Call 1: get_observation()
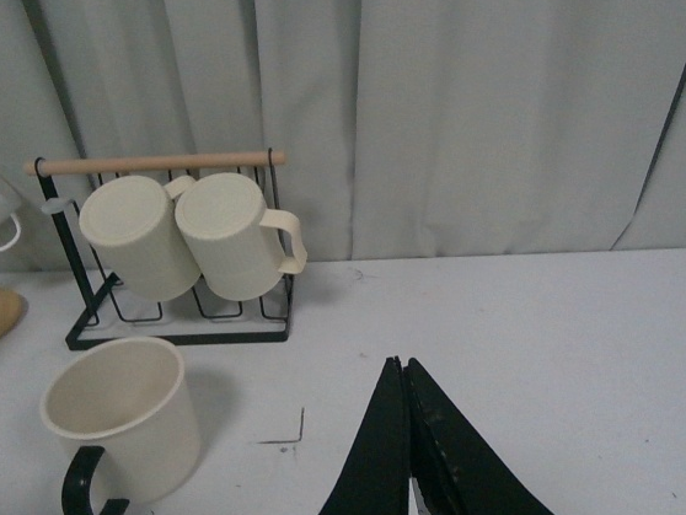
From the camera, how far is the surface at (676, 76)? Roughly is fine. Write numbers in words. Forty-seven centimetres
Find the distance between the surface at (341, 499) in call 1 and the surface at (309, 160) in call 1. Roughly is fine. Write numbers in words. Forty-eight centimetres
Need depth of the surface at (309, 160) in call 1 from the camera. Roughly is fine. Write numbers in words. Fifty-two centimetres
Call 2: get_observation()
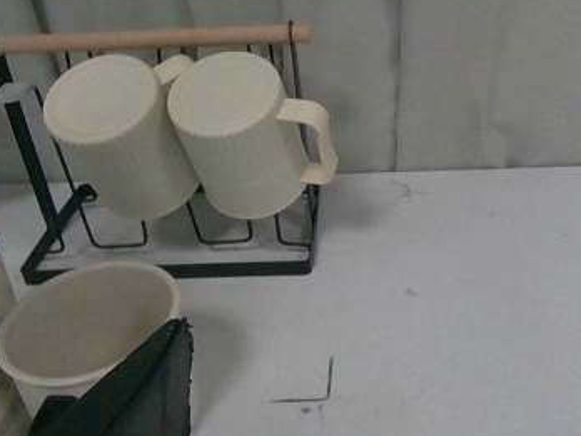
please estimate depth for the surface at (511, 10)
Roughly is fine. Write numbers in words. Fifty centimetres
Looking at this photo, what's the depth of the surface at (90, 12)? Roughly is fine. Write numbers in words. Fifty-five centimetres
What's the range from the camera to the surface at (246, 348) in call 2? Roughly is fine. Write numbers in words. Forty-seven centimetres
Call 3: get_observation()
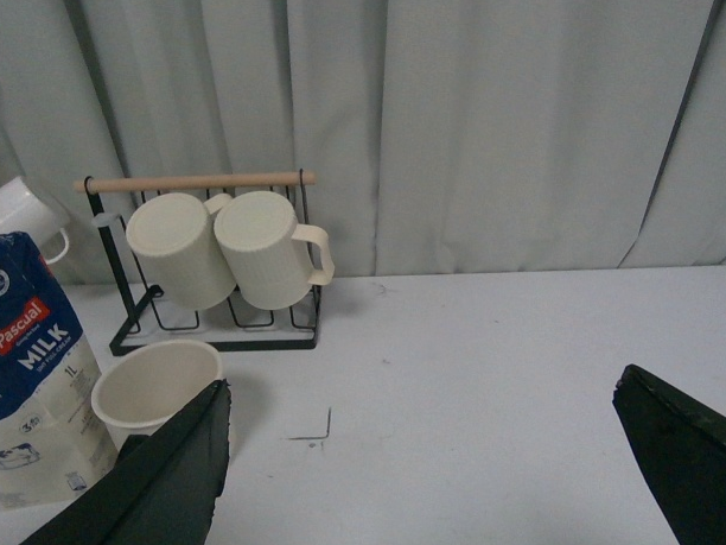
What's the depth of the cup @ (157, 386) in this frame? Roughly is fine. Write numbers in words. Forty centimetres
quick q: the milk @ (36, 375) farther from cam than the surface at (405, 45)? No
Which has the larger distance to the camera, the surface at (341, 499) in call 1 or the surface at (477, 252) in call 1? The surface at (477, 252) in call 1
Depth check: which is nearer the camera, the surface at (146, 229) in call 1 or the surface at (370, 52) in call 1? The surface at (146, 229) in call 1
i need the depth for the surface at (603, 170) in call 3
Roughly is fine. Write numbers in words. Fifty-four centimetres
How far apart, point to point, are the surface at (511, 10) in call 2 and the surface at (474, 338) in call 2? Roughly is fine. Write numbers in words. Twenty-six centimetres
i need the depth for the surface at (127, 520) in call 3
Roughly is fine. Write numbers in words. Seven centimetres
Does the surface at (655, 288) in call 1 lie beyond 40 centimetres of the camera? Yes
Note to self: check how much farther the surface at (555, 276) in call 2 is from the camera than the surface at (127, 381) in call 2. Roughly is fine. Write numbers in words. Forty centimetres
